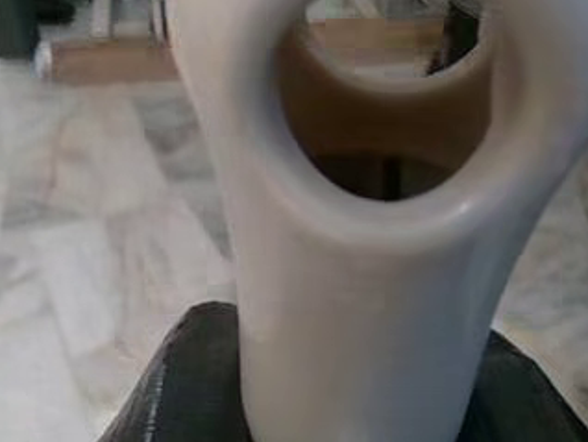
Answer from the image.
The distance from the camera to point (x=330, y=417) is 6 centimetres.
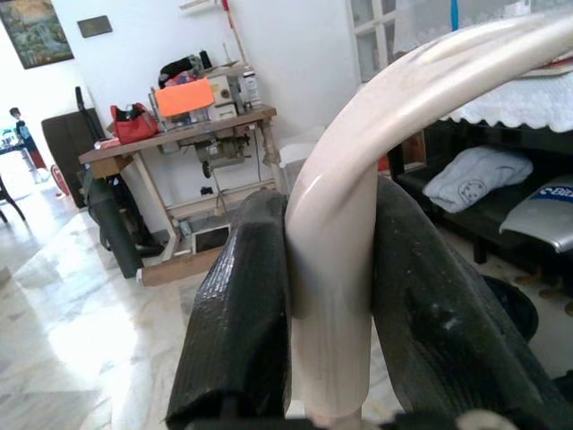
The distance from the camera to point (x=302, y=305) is 8 centimetres.
